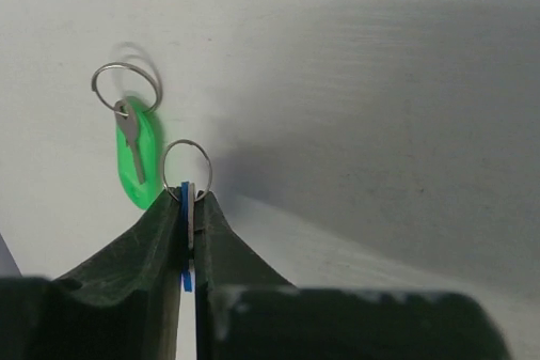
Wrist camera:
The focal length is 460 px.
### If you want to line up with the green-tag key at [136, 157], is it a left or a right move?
left

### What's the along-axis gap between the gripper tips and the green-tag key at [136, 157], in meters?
0.022 metres

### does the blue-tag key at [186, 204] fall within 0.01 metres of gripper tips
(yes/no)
no

